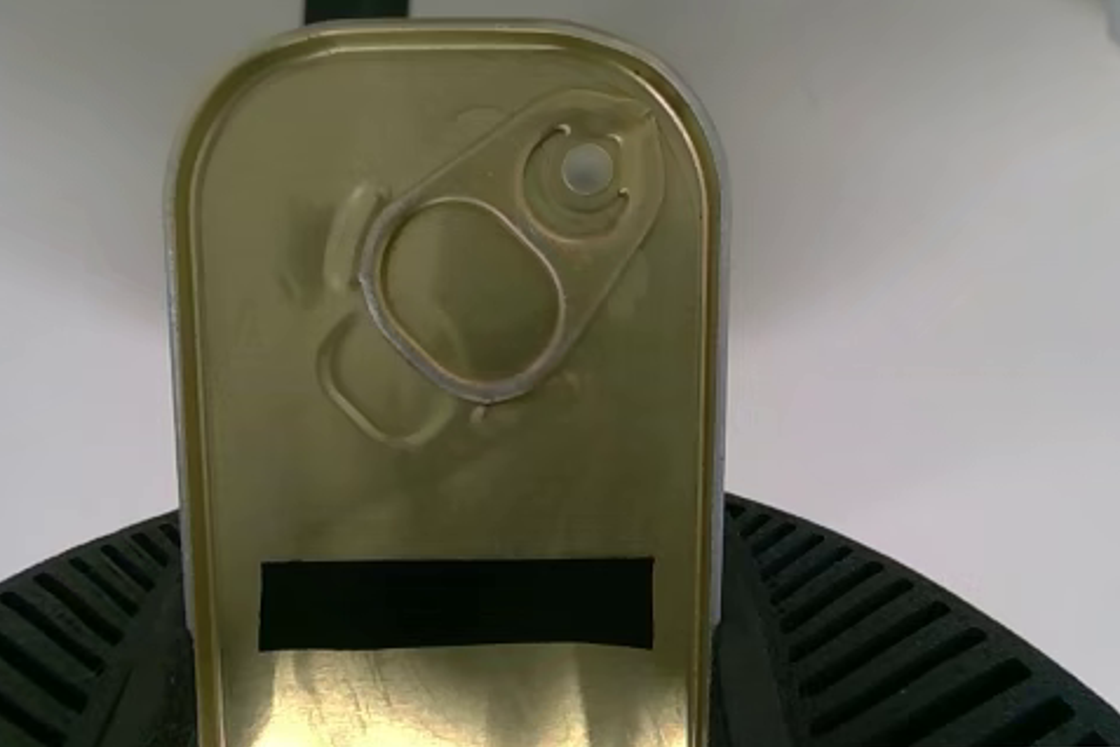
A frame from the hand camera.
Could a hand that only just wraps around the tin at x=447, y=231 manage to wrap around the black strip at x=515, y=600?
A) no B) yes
B) yes
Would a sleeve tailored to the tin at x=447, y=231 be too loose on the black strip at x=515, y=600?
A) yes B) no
A) yes
